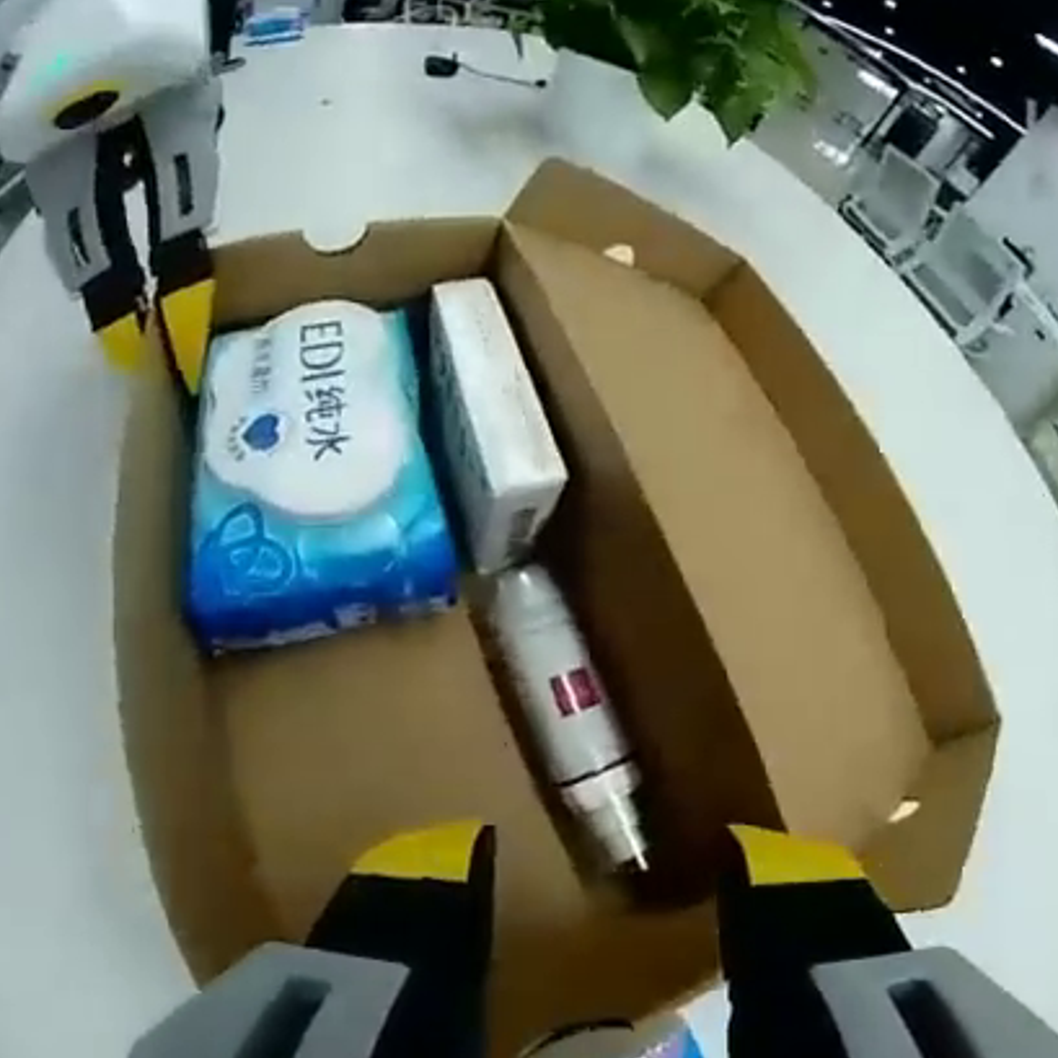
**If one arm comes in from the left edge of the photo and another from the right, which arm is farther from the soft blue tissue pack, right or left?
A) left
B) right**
B)

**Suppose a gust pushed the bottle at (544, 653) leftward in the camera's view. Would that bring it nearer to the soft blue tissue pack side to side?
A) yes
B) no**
A)

